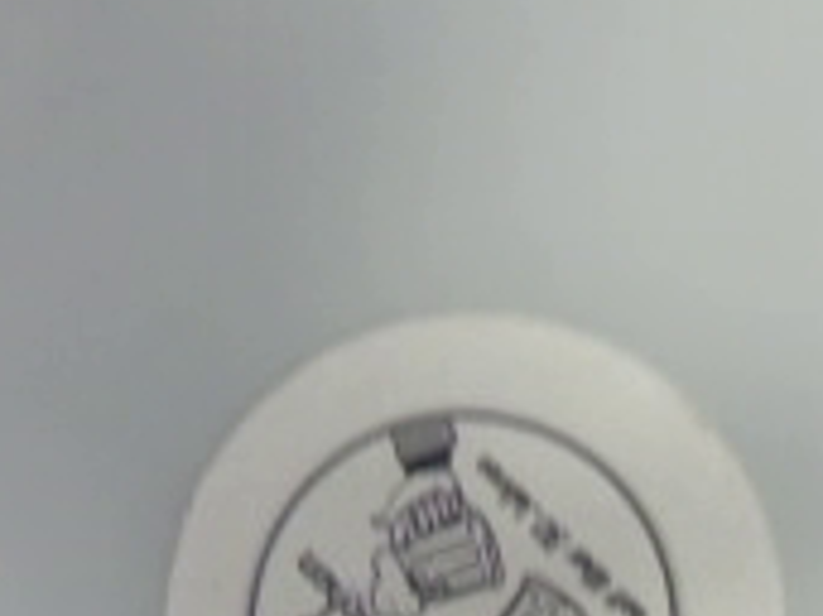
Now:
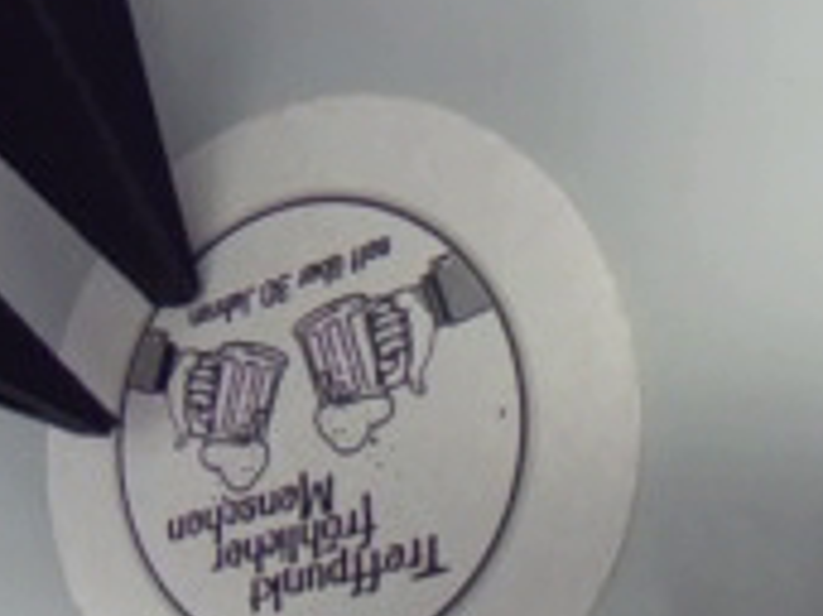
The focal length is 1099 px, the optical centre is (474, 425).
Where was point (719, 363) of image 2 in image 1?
out of view
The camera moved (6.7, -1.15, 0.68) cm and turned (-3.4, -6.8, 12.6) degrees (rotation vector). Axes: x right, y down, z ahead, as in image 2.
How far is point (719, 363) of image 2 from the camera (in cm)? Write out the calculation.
In image 1: out of view, so can't triangulate
Depth: about 13.9 cm
